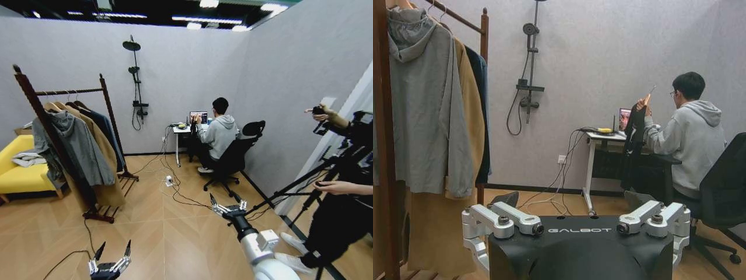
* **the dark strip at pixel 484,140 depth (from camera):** 1.08 m
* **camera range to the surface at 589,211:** 2.09 m
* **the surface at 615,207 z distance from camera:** 2.33 m
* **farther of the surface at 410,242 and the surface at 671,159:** the surface at 671,159
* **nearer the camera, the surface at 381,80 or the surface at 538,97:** the surface at 381,80
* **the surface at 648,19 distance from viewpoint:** 2.29 m
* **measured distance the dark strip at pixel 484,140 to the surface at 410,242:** 0.57 m
